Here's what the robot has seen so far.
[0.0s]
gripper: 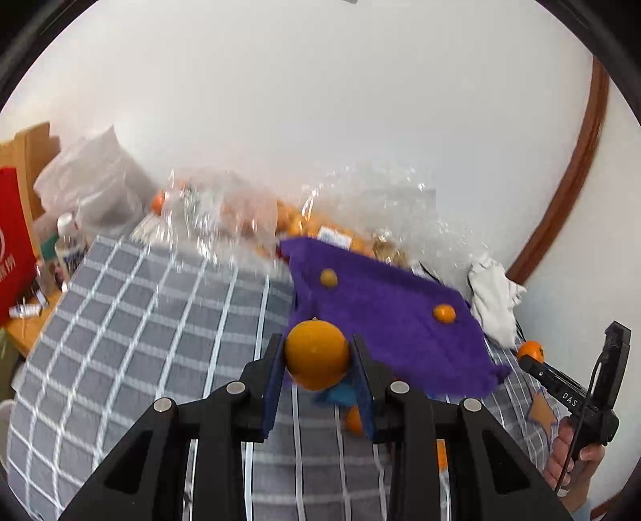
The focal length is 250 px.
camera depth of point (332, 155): 43.4 cm
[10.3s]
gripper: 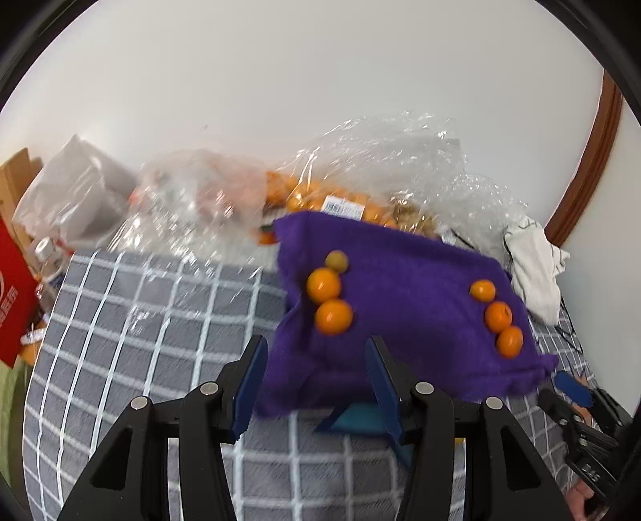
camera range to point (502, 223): 38.6 cm
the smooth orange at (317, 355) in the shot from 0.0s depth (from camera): 10.5 cm
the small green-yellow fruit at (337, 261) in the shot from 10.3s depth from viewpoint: 27.0 cm
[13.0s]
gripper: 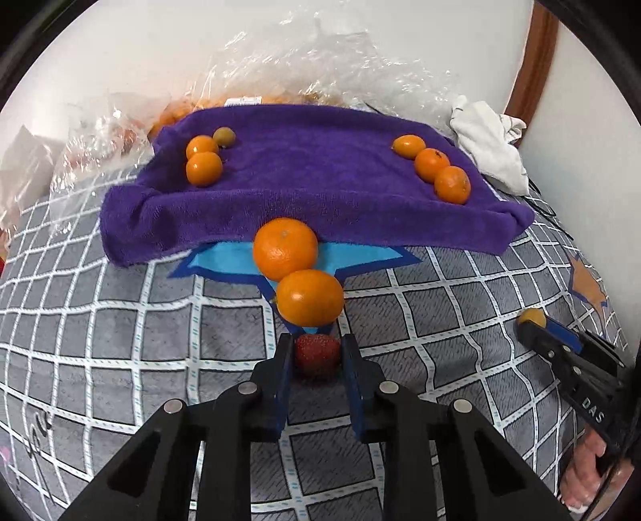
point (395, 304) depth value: 15.2 cm
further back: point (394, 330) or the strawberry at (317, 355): point (394, 330)
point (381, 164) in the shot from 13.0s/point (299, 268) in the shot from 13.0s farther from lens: point (381, 164) in the shot from 13.0s
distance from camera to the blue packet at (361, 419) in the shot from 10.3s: 18.1 cm
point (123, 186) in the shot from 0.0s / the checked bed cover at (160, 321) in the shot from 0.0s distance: 31.8 cm
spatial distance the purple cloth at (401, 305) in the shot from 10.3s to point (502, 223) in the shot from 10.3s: 33.6 cm
